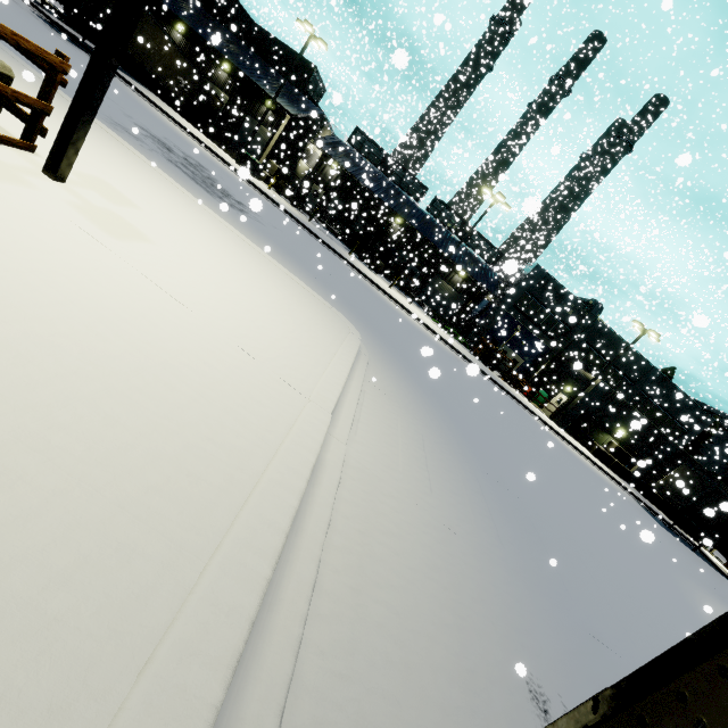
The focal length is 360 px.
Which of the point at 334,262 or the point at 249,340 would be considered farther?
the point at 334,262

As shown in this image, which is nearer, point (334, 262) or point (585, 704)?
point (585, 704)

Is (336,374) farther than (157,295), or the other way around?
(336,374)

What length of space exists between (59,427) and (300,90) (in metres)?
40.7

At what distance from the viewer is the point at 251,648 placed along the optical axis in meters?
2.02

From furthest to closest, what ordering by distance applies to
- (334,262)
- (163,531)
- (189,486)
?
(334,262)
(189,486)
(163,531)

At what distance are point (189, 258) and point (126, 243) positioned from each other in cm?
103

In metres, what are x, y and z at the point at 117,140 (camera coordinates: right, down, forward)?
(-5.70, -5.18, 8.43)

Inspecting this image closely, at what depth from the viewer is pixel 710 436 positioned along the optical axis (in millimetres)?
52500

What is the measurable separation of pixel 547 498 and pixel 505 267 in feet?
28.2

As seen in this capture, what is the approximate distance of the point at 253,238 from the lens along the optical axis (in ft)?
36.4

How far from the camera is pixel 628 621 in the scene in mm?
6379

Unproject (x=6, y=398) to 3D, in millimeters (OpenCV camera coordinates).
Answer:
(-1981, 192, 2016)

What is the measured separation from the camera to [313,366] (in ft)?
17.4

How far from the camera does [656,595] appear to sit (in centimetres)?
911

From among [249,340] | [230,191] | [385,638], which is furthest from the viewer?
[230,191]

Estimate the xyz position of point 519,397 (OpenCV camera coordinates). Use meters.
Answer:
(11.69, 2.53, 27.41)

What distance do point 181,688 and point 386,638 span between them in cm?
171

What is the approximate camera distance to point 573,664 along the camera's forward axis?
164 inches

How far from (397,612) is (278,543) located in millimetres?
1366

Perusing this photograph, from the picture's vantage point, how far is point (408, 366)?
11.2 m

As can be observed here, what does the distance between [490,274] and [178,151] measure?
33.8m

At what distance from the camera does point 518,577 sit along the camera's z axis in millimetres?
4965
